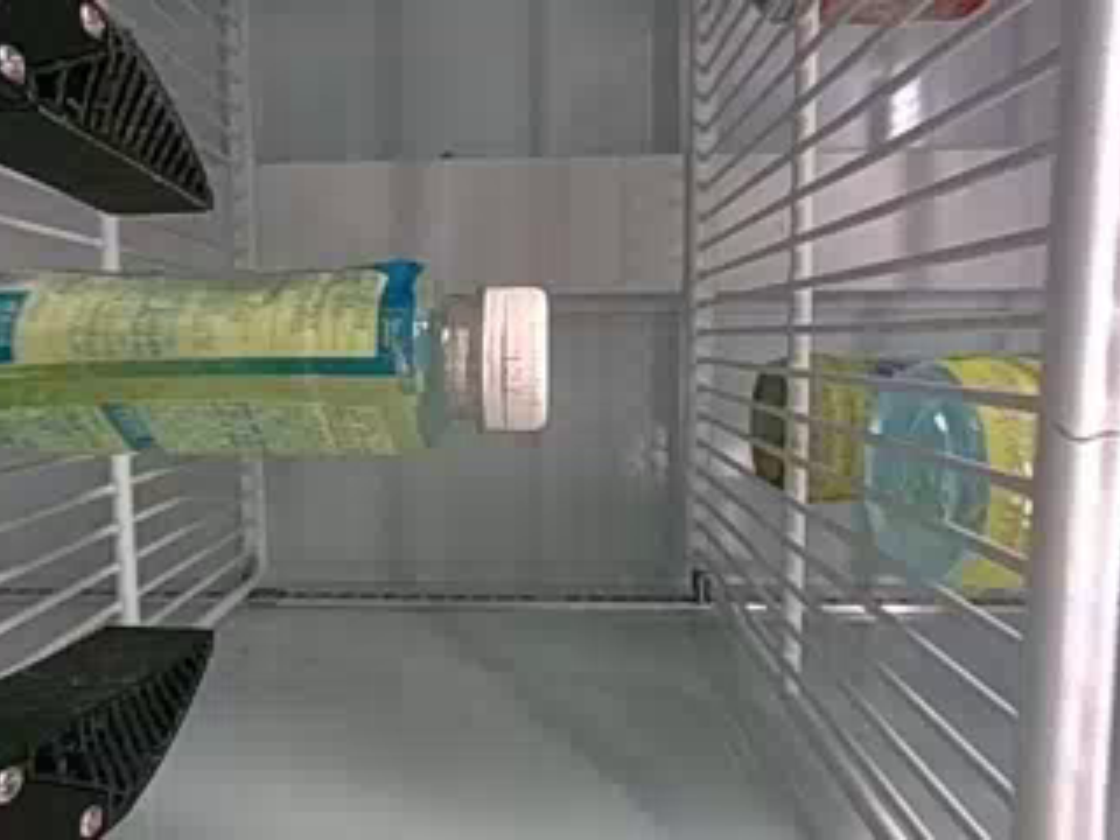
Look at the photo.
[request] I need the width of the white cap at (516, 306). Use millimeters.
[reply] Probably around 17 mm.
